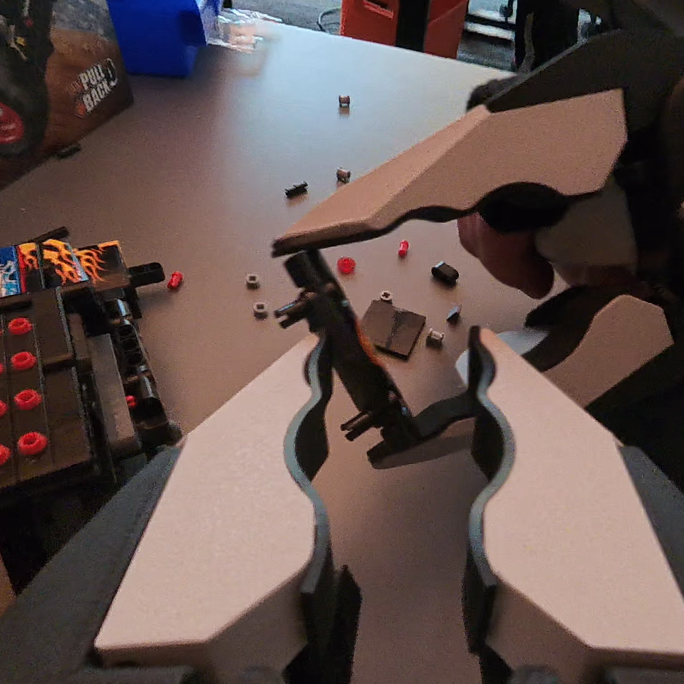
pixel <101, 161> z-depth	39 centimeters
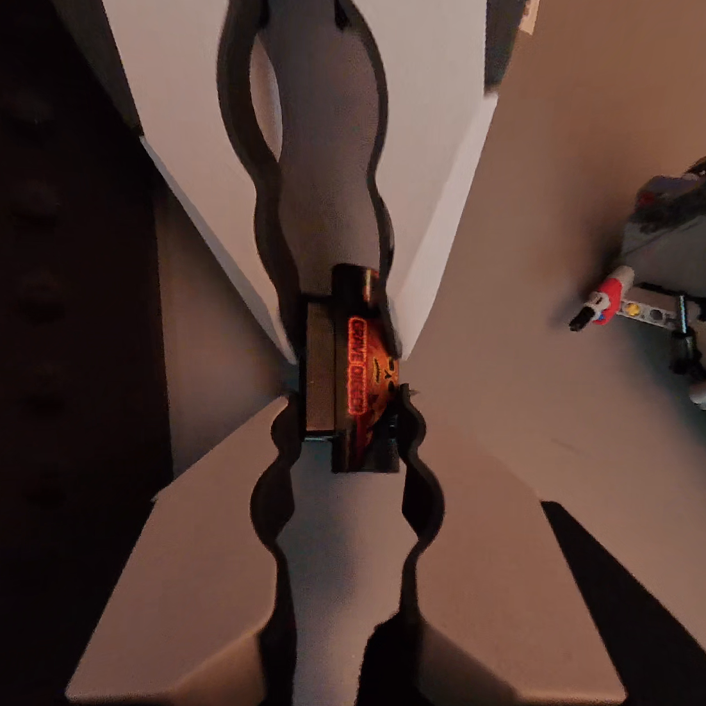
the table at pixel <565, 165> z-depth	21 centimeters
